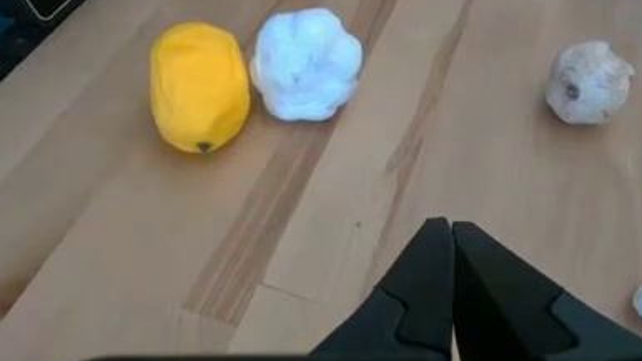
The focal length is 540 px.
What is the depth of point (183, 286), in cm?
23.6
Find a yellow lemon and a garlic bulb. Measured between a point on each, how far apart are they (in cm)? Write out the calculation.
Yellow lemon: at (202, 95), depth: about 25.1 cm
Garlic bulb: at (592, 72), depth: about 27.7 cm
Offset in the image plane: about 19.2 cm
Depth offset = 27.7 - 25.1 = 2.6 cm
Total distance = sqrt(offset in the image plane^2 + depth offset^2) = sqrt(19.2^2 + 2.6^2) = 19.4 cm
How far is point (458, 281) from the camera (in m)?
0.086
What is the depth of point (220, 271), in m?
0.241
